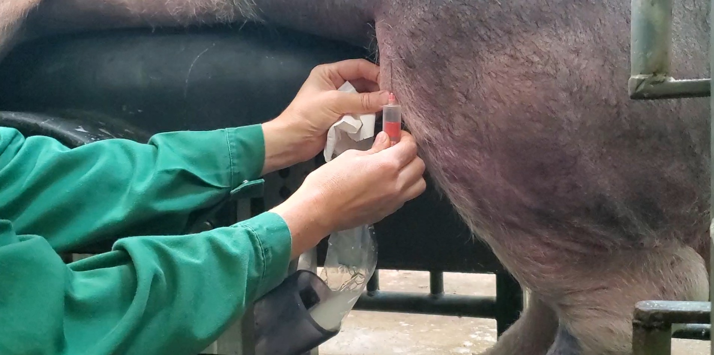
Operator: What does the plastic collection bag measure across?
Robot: 3 inches
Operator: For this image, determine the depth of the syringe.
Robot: 44 inches
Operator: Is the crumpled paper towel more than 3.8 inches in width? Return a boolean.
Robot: False
